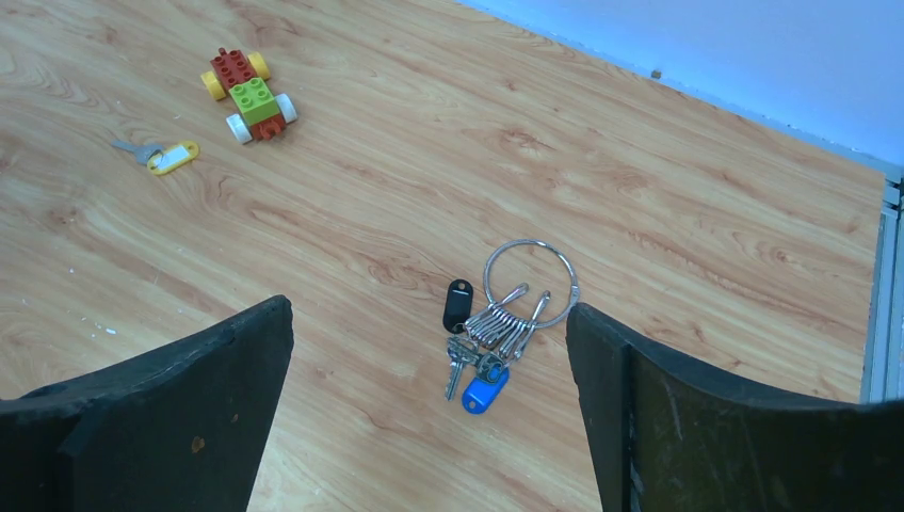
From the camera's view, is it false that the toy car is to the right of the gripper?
Yes

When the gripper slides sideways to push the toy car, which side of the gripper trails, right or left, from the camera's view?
Right

